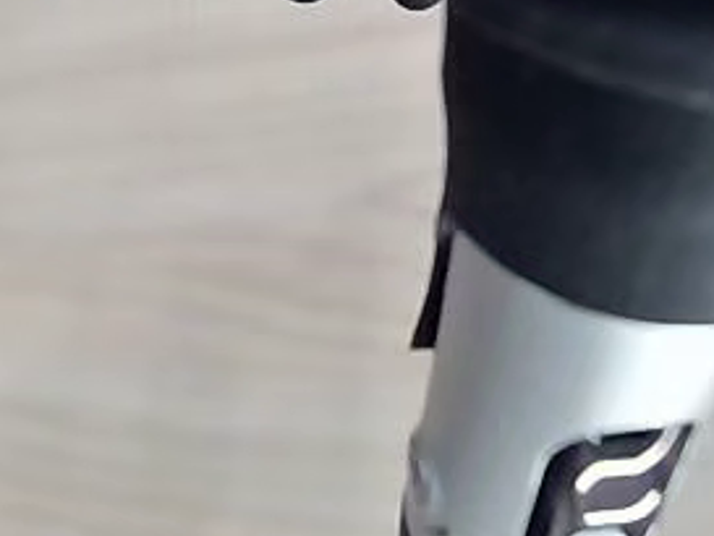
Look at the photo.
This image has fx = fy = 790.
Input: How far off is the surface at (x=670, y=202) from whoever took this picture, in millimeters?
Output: 61 mm
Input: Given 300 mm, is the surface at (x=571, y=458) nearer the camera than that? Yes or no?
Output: yes
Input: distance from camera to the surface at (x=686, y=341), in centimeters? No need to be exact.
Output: 9 cm
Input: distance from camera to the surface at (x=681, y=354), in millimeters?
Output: 93 mm
